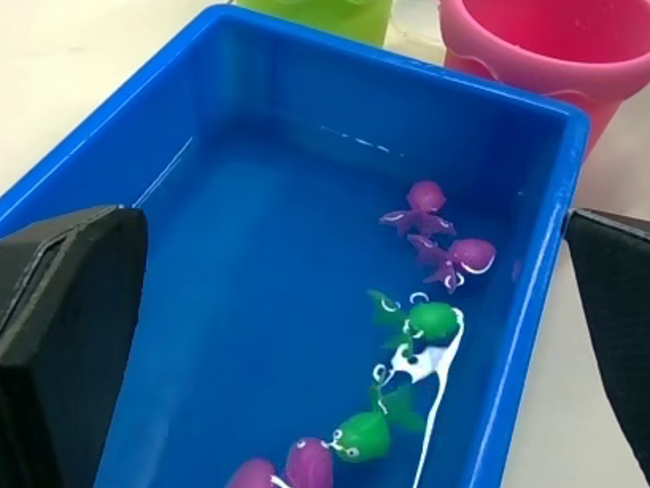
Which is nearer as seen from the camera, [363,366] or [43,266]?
[43,266]

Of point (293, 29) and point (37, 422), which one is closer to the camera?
point (37, 422)

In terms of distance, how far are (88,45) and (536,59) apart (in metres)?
0.290

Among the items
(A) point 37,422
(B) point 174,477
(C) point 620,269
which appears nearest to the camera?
(A) point 37,422

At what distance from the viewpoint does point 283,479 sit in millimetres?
218

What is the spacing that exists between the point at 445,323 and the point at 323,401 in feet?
0.203

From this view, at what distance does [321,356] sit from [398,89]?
13.6cm

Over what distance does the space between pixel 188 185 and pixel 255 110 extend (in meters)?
0.060

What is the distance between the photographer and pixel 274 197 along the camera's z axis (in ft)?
1.057

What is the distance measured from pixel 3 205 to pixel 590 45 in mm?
310

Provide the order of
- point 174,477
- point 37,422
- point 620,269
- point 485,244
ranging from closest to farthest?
1. point 37,422
2. point 620,269
3. point 174,477
4. point 485,244

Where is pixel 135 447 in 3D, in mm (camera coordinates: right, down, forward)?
(-70, 75, 227)

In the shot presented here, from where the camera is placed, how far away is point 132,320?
0.091 meters

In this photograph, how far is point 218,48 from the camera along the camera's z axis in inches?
12.30

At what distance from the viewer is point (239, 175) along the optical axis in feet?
1.093

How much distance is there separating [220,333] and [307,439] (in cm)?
6.4

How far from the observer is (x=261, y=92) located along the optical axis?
0.339 metres

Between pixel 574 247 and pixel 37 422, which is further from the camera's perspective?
pixel 574 247

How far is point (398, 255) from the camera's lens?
0.297 m

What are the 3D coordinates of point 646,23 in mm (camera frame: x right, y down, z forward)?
(164, -113, 319)

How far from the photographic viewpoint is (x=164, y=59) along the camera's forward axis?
28.4 cm

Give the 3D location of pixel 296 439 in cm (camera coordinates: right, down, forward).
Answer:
(-1.1, 7.2, 22.9)

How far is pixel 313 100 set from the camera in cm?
33.0
